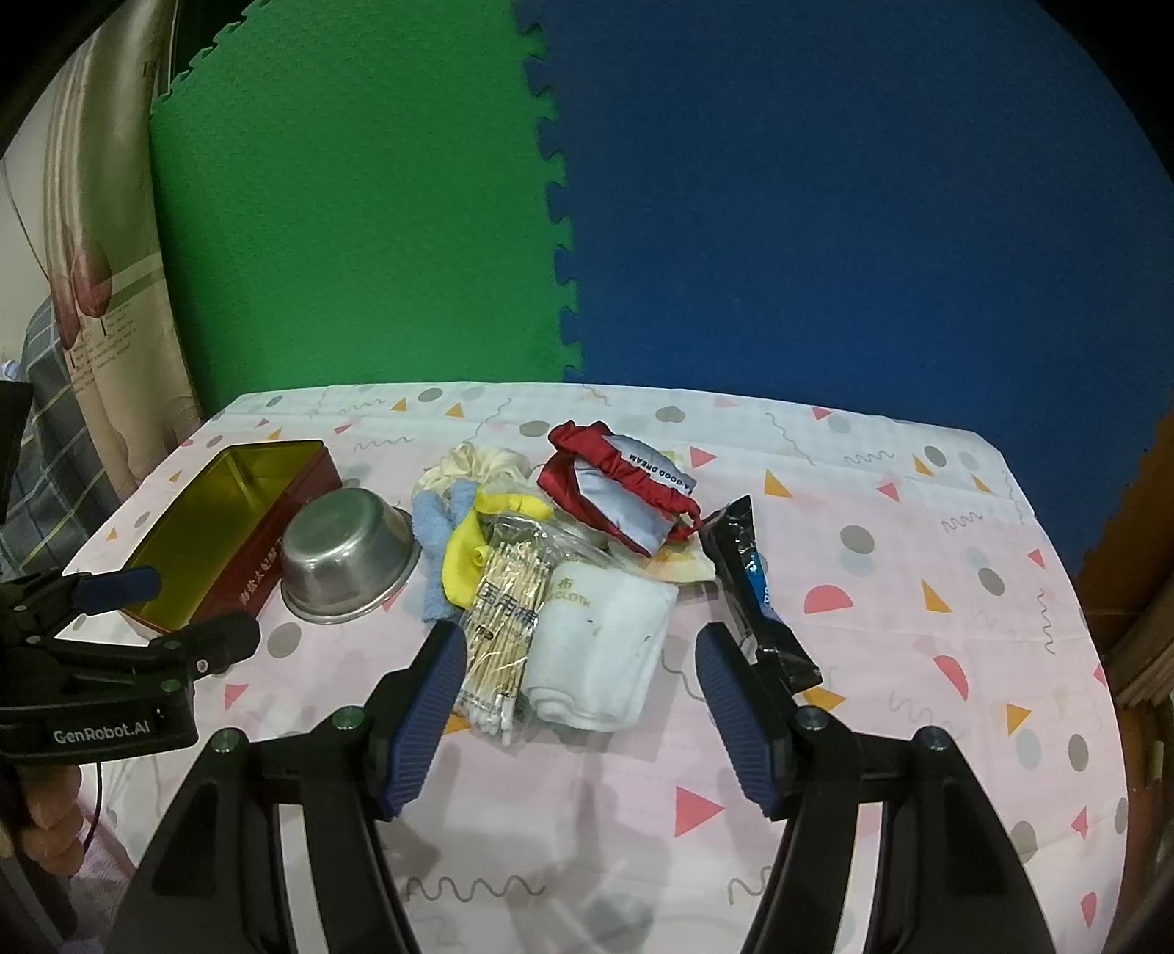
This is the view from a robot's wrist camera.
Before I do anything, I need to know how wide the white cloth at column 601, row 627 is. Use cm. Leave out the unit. 5.8
